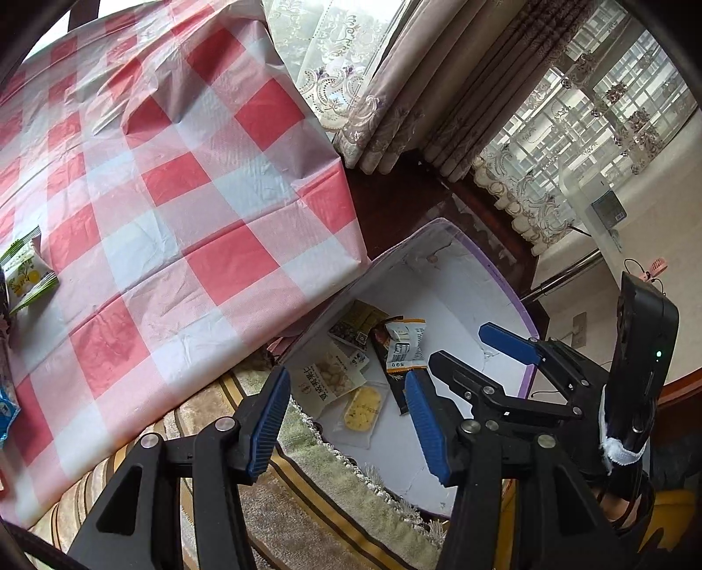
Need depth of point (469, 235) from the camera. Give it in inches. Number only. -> 60.4
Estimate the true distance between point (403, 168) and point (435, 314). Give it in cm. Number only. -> 139.9
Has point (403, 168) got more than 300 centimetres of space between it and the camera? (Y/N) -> N.
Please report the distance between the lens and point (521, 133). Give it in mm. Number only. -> 1069
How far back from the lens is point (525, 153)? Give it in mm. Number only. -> 1119
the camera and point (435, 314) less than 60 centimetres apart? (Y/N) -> Y.
